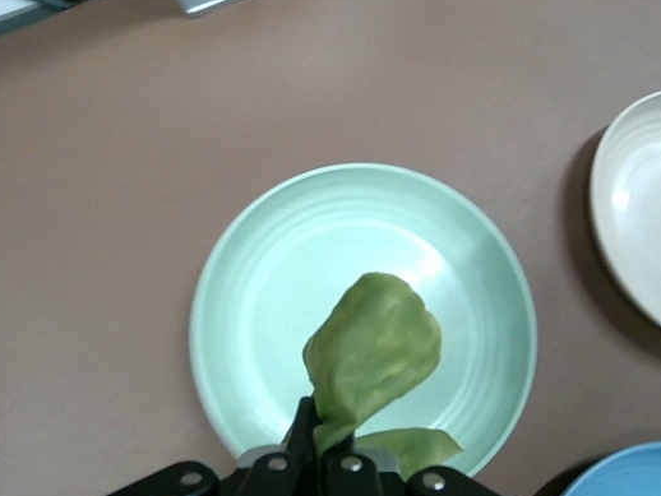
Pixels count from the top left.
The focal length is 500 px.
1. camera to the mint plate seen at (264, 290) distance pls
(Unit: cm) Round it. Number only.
30
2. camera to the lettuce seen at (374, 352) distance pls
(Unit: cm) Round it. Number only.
15
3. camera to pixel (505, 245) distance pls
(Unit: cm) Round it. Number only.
30
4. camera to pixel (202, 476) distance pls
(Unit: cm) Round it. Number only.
11
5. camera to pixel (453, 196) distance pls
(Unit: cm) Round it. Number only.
31
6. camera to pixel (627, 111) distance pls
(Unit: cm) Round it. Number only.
34
